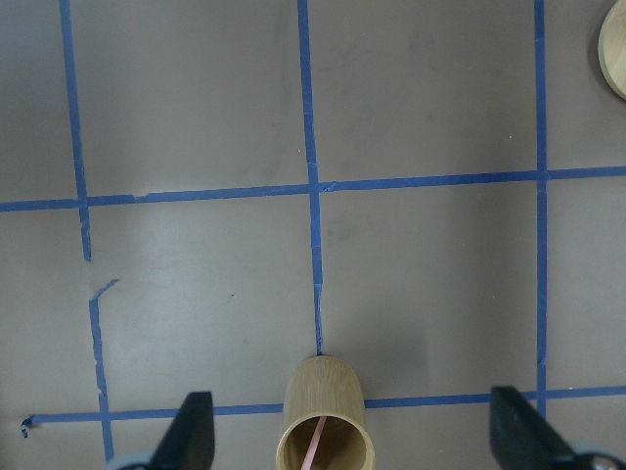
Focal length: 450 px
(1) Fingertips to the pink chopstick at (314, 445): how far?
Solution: 11.5 inches
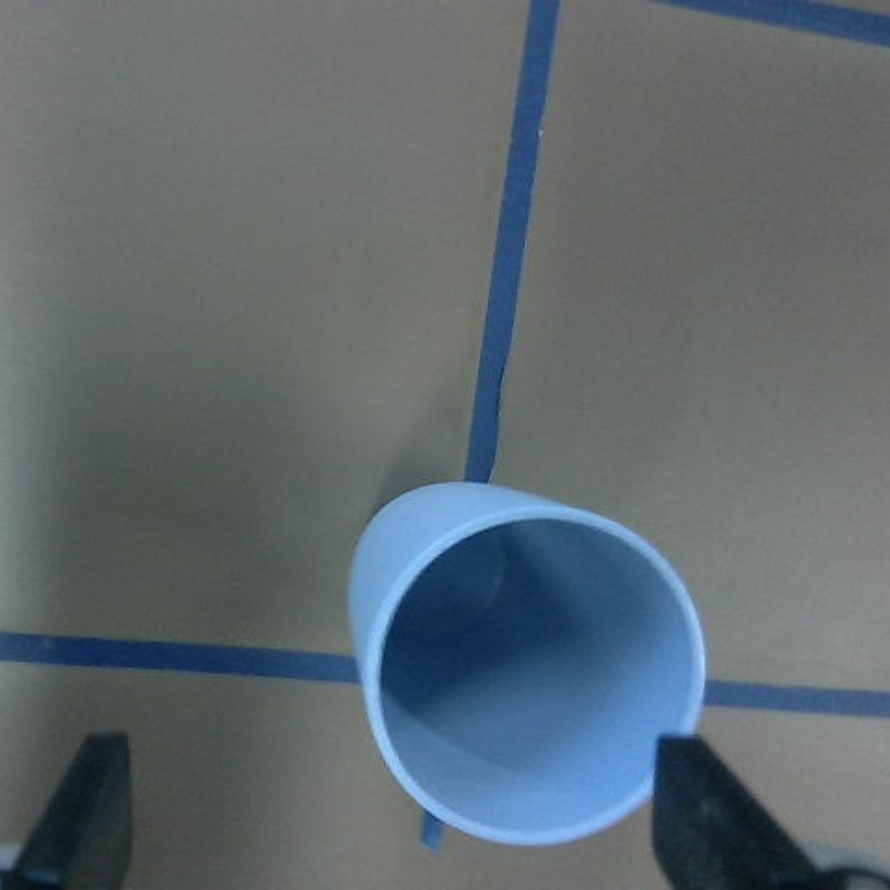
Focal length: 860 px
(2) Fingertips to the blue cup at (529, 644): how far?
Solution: 5.4 inches
